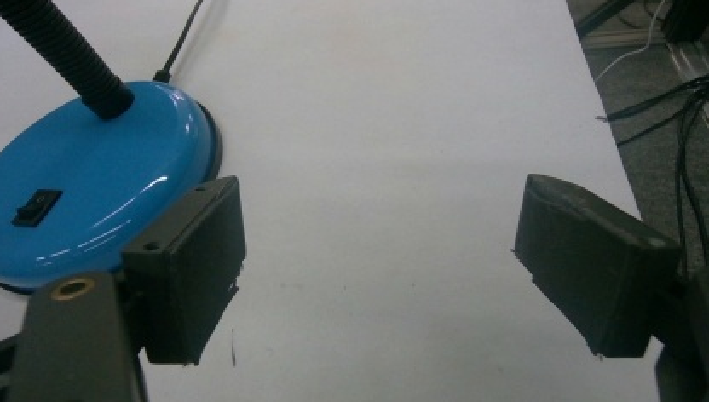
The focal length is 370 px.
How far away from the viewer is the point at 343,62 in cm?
24.6

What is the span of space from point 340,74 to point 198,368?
0.601 feet

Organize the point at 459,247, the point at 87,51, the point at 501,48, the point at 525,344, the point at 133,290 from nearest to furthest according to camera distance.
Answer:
the point at 133,290, the point at 525,344, the point at 459,247, the point at 87,51, the point at 501,48

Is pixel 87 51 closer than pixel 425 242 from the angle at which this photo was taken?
No

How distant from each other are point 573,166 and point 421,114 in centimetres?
7.9

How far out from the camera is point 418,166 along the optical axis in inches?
7.29

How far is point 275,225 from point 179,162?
61mm

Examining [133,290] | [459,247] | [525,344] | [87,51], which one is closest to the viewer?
[133,290]

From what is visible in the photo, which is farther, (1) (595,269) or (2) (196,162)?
(2) (196,162)

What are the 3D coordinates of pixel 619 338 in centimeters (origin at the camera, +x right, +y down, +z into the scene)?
(5.2, 2.7, 7.2)

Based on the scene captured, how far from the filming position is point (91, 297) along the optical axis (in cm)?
6.2

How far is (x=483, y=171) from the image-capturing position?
17.6 centimetres

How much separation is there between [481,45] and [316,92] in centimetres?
10.8

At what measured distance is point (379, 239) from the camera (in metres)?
0.17

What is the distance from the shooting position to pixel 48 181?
19.3 cm

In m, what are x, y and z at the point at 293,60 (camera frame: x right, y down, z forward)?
(-0.042, -0.098, 0.258)

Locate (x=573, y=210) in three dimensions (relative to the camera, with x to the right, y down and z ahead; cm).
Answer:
(4.8, 0.2, 8.1)

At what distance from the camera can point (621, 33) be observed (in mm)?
1231

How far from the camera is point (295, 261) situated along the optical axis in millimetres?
167

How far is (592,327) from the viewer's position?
2.98 inches

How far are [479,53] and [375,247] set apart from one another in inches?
5.68

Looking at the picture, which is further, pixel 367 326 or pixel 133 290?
pixel 367 326

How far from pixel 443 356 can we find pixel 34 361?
118mm
